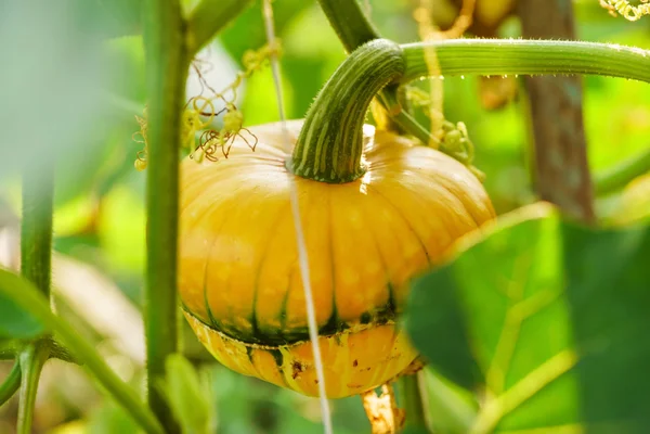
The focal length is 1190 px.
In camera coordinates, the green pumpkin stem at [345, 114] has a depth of 70.7 cm.
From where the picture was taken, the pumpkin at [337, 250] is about 70.2 cm away.
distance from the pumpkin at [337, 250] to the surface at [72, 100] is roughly 17.5 cm
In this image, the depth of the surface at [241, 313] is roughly 70.5 cm.
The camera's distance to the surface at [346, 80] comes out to 69.4 cm.
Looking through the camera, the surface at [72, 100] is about 66.2 cm away.
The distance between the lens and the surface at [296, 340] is 70.9 cm.
